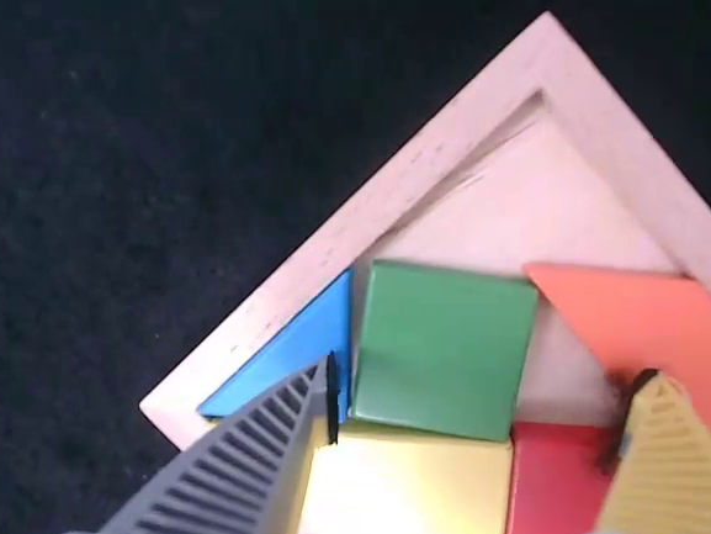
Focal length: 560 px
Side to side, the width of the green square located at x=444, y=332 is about 35 millimetres.
